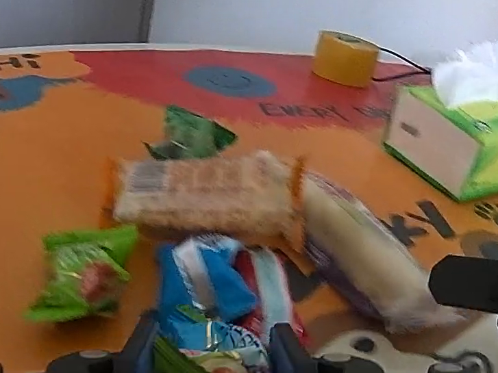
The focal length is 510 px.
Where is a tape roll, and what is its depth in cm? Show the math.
Position in the image: (344, 57)
Edges: (314, 51), (376, 68)
Size in the image = sqrt((376 - 314)**2 + (68 - 51)**2) = 64 px
Real size ~ 7.7 cm
Depth = focal length * real size / size in the image = 510 * 7.7 / 64 = 61.4 cm
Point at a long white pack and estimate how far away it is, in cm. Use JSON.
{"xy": [366, 263], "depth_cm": 23.6}
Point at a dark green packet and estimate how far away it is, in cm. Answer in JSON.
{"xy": [192, 133], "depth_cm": 31.0}
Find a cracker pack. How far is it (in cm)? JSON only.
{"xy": [205, 194], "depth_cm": 23.6}
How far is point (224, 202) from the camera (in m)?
0.232
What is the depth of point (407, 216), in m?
0.339
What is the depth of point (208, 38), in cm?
159.9
